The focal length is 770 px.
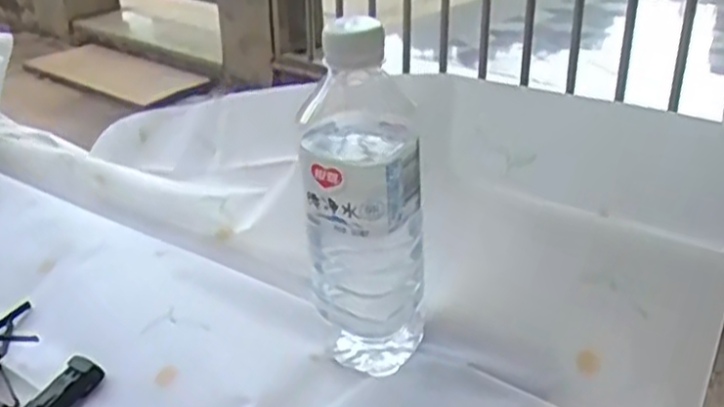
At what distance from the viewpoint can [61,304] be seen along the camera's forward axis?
1.758 ft

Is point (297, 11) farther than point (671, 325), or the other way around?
point (297, 11)

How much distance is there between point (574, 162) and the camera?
0.491 m

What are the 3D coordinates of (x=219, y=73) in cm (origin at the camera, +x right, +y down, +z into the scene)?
(-48.9, -44.3, 263.7)

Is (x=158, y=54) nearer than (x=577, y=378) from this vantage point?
No

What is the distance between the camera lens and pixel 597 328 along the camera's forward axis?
44.4 centimetres

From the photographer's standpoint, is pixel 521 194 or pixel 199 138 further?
pixel 199 138

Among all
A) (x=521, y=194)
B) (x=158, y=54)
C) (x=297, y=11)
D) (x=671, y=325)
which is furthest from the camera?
(x=158, y=54)

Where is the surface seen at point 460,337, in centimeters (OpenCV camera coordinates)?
(6.3, 8.5, 49.2)

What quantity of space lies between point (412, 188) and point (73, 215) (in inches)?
12.86

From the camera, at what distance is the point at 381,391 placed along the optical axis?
0.453 metres

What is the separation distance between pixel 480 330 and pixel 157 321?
0.680 ft

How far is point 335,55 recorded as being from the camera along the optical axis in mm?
394

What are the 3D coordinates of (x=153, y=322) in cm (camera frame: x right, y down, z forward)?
(-13.4, 7.7, 49.9)

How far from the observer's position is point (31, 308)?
1.772 feet

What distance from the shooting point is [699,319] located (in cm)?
41.6

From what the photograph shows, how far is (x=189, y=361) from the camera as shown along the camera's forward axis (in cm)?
46.7

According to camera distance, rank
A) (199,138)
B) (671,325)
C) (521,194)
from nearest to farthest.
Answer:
(671,325) → (521,194) → (199,138)

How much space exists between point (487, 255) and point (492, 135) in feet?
0.253

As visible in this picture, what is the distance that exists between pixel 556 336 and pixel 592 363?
2.6cm

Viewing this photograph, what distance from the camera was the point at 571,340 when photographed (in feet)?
1.489

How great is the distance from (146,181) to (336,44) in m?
0.312

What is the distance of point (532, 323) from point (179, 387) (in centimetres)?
21.5
